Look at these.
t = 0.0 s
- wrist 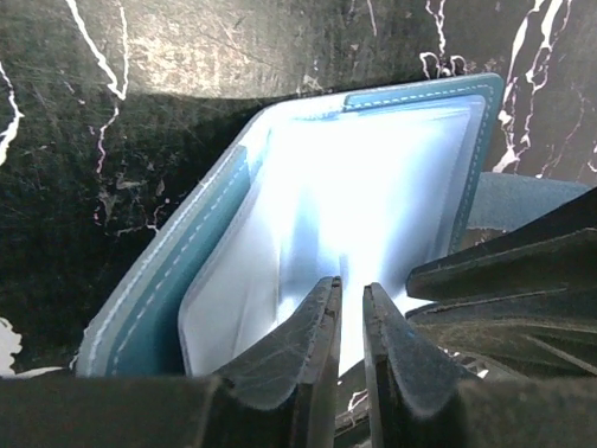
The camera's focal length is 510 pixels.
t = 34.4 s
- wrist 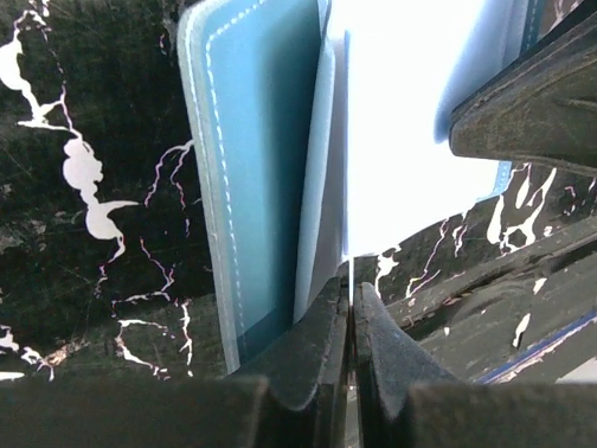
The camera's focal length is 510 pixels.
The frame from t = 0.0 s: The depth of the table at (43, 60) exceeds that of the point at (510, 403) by 7 centimeters.
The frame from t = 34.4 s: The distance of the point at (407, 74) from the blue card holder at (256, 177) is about 6 centimeters.
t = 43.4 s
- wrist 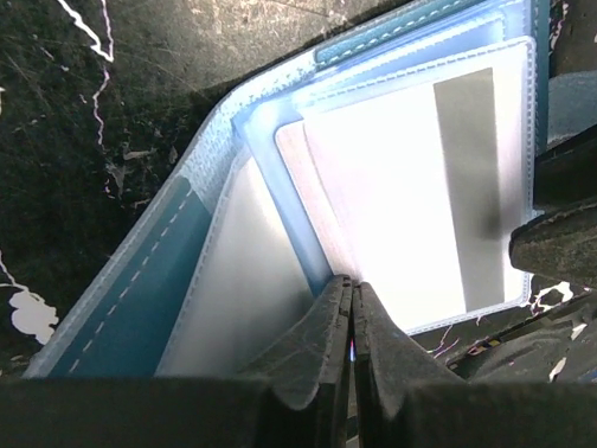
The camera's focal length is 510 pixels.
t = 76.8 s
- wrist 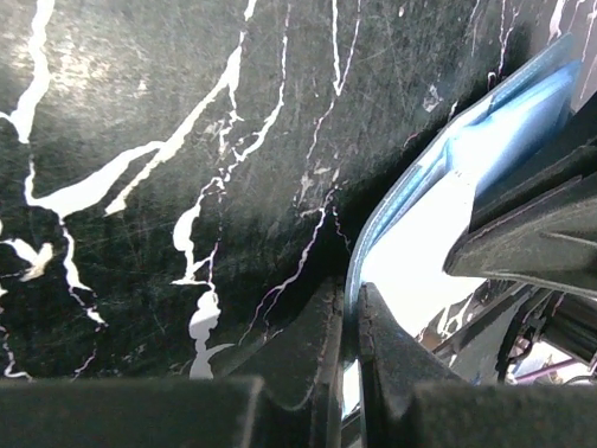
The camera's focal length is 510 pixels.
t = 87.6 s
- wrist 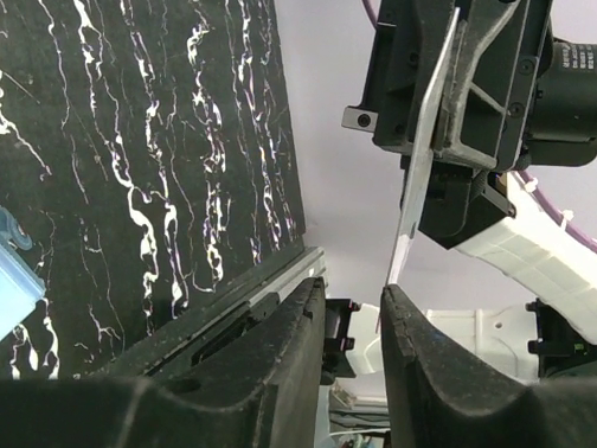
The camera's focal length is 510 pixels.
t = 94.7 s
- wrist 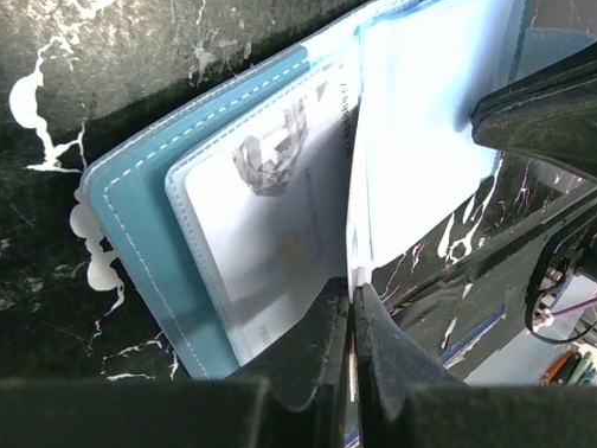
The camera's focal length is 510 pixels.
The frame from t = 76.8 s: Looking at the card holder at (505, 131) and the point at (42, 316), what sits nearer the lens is the point at (42, 316).
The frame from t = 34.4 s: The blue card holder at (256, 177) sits 14 centimeters from the camera.
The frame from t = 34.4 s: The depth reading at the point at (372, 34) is 14 centimeters.
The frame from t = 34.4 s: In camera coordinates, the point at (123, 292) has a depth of 15 centimeters.
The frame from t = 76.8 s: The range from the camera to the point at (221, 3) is 9 centimeters.
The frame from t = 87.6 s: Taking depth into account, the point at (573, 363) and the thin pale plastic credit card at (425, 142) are 35 centimeters apart.
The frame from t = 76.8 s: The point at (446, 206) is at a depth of 17 centimeters.
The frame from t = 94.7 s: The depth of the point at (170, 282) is 13 centimeters.
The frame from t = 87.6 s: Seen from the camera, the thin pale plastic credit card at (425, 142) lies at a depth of 20 centimeters.
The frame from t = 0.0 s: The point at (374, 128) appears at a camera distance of 14 centimeters.
